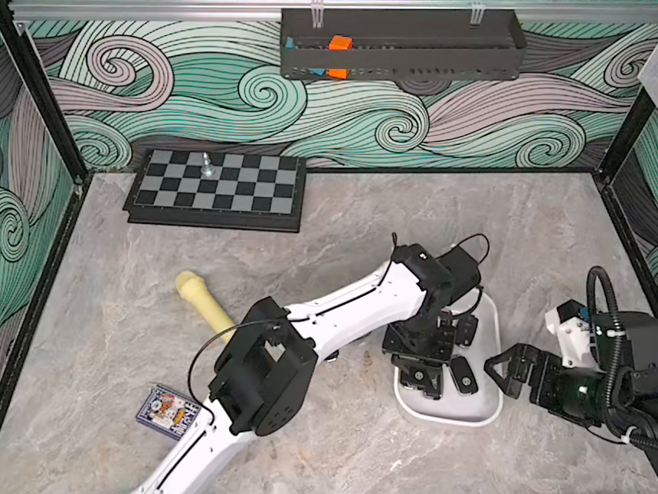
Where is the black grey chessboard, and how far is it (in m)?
(173, 186), 1.155 m
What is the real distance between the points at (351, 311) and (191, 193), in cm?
62.4
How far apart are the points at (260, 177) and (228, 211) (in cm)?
10.9
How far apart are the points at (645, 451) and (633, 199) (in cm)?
80.1
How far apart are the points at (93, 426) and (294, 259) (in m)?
0.446
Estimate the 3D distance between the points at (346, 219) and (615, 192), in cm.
63.4
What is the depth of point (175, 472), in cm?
62.3
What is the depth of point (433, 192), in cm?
120.5
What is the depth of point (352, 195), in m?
1.194
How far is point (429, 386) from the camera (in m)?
0.887
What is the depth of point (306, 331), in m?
0.590
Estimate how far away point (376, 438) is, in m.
0.865
